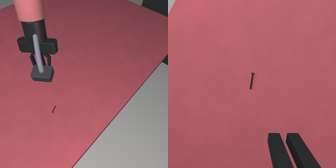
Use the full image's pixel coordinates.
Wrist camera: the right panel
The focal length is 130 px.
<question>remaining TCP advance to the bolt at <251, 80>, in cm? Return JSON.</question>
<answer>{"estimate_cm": 16}</answer>
